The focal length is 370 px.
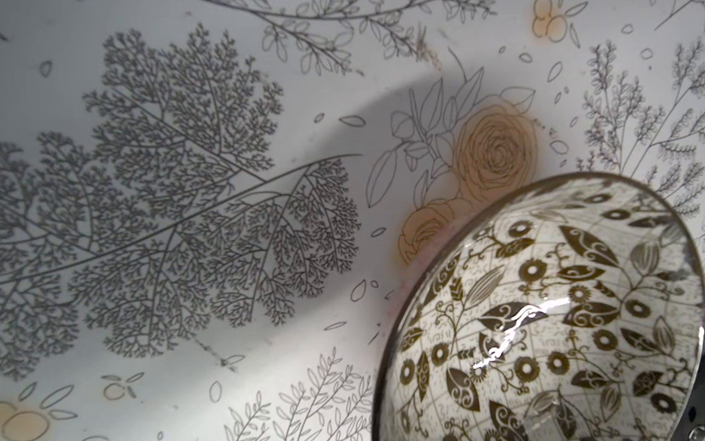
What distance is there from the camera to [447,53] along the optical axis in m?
0.134

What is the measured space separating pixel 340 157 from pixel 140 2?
2.57 inches

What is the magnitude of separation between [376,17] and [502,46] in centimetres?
4.9

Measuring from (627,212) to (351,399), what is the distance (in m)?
0.117

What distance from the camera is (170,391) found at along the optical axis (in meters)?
0.131

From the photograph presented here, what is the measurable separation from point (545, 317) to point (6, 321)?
0.180 meters

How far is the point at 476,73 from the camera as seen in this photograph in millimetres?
138

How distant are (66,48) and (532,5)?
148 mm

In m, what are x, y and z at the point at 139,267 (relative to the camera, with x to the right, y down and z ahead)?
(-0.064, 0.014, 0.123)

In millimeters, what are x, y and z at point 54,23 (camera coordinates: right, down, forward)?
(-75, -46, 112)

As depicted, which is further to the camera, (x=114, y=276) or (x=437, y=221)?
(x=437, y=221)

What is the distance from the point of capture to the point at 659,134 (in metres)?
0.161

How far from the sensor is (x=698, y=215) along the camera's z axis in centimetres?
17.6

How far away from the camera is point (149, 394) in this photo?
12.9 cm

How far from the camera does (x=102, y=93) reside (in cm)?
11.6

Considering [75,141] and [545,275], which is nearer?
[75,141]

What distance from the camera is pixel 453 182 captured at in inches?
5.57

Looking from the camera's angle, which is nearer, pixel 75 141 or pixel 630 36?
pixel 75 141

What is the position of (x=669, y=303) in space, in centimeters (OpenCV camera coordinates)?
(11.0, 2.7, 11.2)

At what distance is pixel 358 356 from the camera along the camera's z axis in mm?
144
